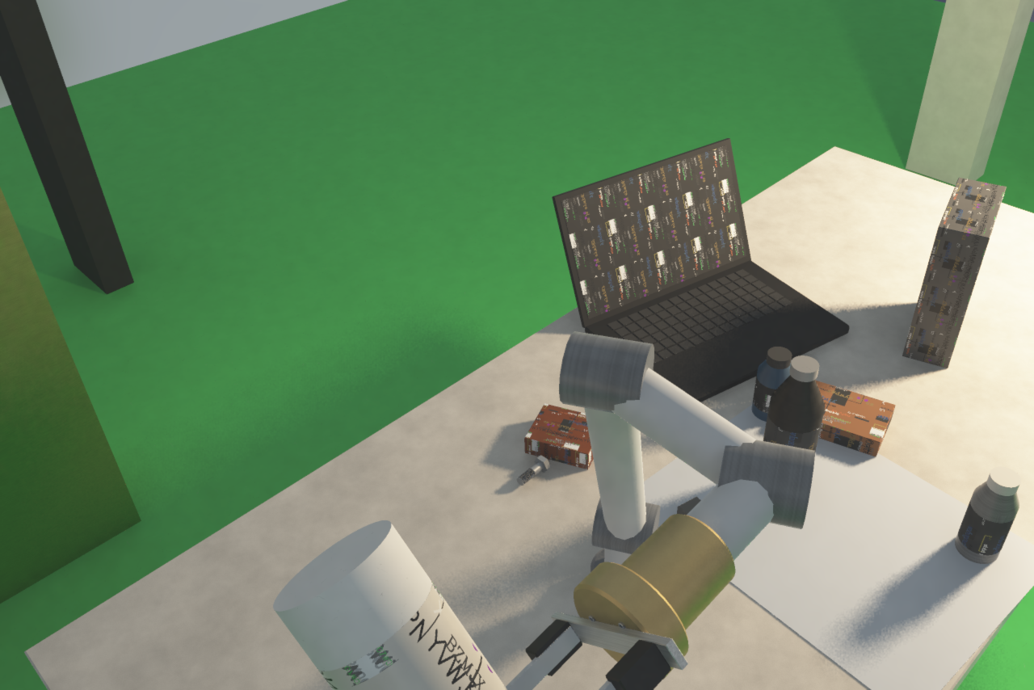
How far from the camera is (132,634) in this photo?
3.294ft

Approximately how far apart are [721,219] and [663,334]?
236 millimetres

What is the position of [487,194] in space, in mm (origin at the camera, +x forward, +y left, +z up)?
(3638, 115, 586)

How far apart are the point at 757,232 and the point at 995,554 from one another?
72.0cm

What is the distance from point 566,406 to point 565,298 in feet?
5.970

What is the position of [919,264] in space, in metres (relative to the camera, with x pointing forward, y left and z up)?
(1.504, -0.647, 0.129)

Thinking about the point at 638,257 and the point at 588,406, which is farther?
the point at 638,257

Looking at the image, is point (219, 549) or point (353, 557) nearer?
point (353, 557)

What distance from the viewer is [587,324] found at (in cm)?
138.7

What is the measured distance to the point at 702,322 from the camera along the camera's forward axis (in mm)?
1383

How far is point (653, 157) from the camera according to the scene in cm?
382.7

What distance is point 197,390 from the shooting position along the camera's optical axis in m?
2.766

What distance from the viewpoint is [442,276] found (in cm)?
319.6

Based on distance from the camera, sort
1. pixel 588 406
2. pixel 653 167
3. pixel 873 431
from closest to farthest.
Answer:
pixel 588 406 → pixel 873 431 → pixel 653 167

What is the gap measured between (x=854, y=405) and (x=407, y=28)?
444.9cm

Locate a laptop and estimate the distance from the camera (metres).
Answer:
[683,272], 1.452 metres

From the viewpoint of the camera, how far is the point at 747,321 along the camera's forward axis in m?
1.379

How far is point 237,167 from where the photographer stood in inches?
153.30
